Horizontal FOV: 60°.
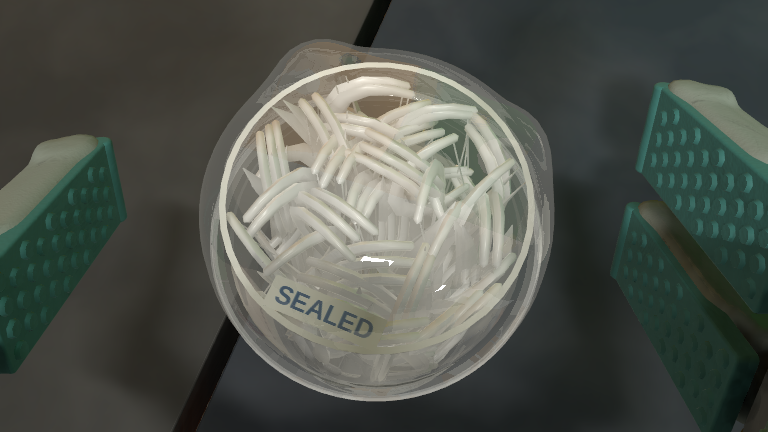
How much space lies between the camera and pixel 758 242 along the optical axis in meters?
0.093

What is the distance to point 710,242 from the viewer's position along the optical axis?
0.347 ft

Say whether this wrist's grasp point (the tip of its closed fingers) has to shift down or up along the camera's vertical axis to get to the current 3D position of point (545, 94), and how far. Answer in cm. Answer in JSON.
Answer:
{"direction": "up", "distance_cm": 3.7}

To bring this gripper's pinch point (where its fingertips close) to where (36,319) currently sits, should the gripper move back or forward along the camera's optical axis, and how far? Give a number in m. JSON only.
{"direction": "back", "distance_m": 0.027}

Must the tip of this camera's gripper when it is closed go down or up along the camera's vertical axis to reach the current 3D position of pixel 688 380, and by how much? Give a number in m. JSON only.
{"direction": "down", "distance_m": 0.032}

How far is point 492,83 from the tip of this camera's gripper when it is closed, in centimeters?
10.8

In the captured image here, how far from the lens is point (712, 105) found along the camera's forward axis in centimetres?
11.3

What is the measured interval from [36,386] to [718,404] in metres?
0.171

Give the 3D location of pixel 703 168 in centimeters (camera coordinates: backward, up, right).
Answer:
(-10.8, 0.8, 5.2)

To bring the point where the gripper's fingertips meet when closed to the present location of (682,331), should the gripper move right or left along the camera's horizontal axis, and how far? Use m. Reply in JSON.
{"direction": "right", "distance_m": 0.053}

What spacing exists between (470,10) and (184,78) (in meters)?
0.101

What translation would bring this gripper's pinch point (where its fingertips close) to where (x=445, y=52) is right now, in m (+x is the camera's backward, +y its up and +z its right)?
(-0.096, 0.052, 0.023)

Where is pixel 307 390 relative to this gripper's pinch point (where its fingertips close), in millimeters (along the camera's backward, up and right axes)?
(-55, -53, -20)

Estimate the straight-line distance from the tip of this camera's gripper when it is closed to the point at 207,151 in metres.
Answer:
0.099

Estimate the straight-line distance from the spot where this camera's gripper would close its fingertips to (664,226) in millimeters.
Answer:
56

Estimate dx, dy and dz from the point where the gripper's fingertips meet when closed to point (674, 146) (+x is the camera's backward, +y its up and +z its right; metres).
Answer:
(0.013, 0.008, 0.053)

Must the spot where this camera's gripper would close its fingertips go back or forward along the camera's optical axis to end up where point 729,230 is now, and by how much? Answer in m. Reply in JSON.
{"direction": "back", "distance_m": 0.031}

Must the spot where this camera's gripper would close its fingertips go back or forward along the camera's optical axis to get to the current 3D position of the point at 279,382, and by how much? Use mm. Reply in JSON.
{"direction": "forward", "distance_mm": 56}

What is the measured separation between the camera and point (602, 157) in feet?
0.700

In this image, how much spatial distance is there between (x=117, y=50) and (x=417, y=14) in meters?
0.103
